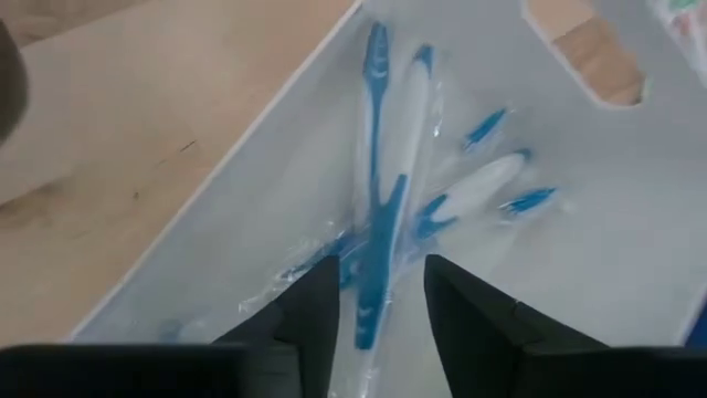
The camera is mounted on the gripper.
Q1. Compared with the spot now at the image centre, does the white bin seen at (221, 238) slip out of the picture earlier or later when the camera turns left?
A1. later

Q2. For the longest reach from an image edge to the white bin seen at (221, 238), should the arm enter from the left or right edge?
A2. right

